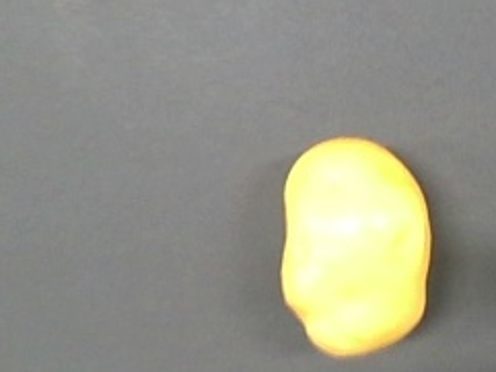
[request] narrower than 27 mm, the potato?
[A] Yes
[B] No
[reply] [B]
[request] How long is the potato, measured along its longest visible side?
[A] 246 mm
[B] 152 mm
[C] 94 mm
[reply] [C]
